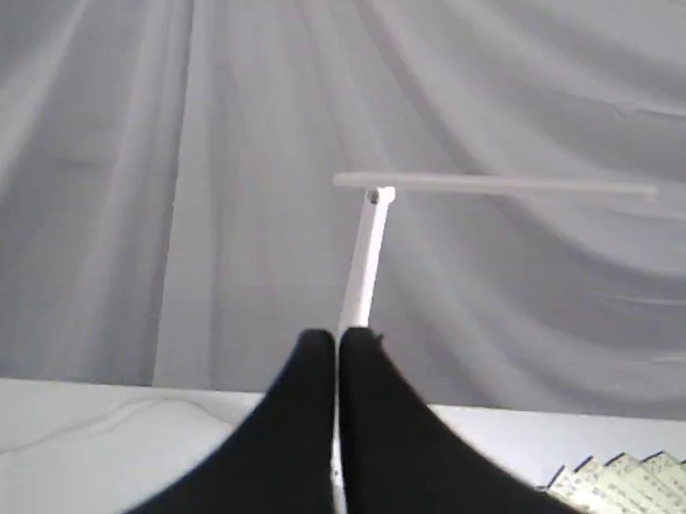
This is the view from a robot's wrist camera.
<question>Report the depth value at the lamp seen at (371, 249). Answer in feet. Leave out the unit.</question>
<answer>2.2</answer>
<question>how far away is the point at (658, 305) from the lamp seen at (371, 249)
Answer in feet. Leave out the unit.</question>
<answer>4.5</answer>
<question>Find the depth of the point at (493, 228). Answer in feet. Leave out the unit.</question>
<answer>5.4</answer>
<question>Taking depth into account, what's the distance between the fan seen at (677, 478) and the point at (390, 123), in feet? Leave out the unit.</question>
<answer>3.2</answer>
